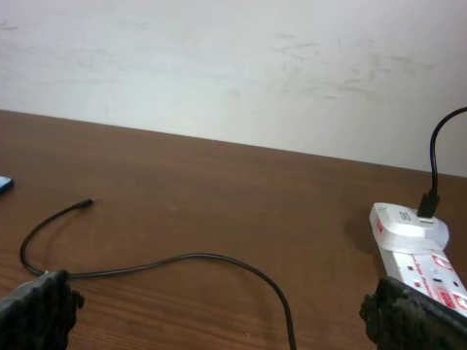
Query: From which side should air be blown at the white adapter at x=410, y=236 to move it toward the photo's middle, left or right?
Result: right
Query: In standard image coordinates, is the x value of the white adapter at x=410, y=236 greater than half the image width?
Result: yes
